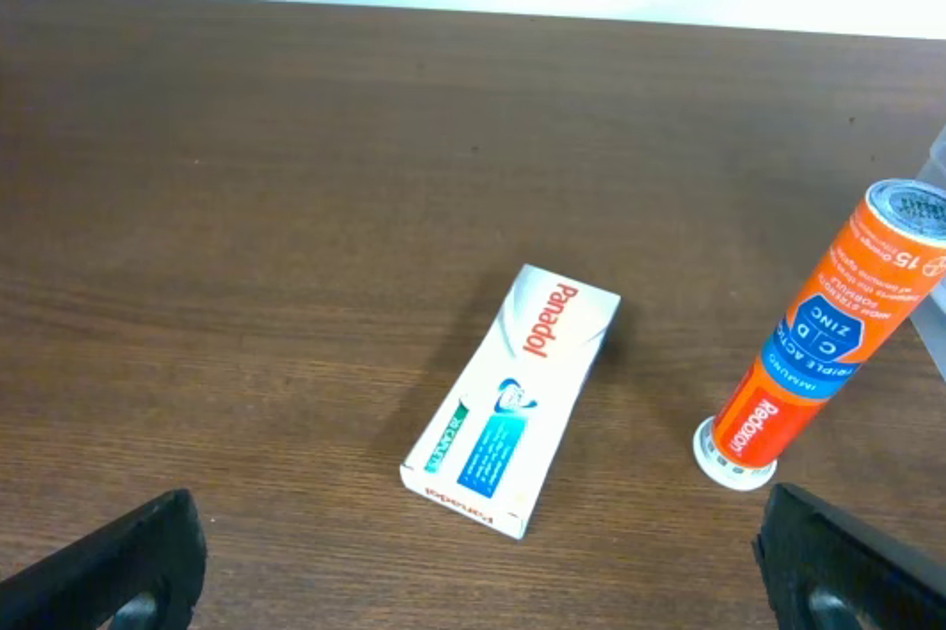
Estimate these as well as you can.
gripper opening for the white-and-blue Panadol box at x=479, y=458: 1.8 in
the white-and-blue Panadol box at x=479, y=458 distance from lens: 8.5 in
